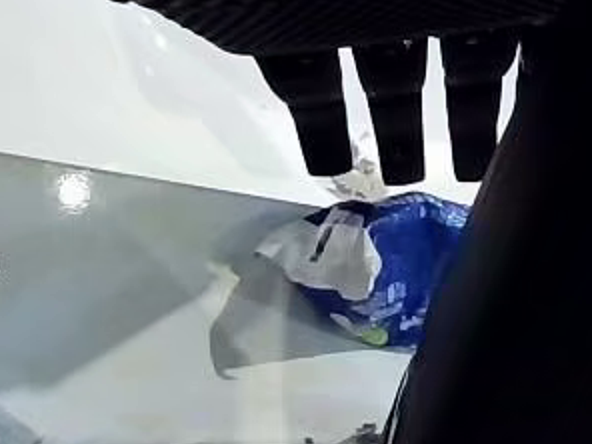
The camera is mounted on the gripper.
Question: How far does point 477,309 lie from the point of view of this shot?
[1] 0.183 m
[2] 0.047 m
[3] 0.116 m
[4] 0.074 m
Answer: 2

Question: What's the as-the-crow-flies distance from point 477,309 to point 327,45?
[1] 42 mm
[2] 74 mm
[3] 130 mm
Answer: 1

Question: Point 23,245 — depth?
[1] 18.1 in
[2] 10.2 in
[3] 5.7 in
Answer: 3

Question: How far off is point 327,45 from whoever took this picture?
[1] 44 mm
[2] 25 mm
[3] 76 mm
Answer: 3

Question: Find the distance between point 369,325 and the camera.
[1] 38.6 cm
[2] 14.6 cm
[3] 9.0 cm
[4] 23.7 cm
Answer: 2

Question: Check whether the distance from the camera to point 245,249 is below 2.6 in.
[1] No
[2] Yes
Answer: 1

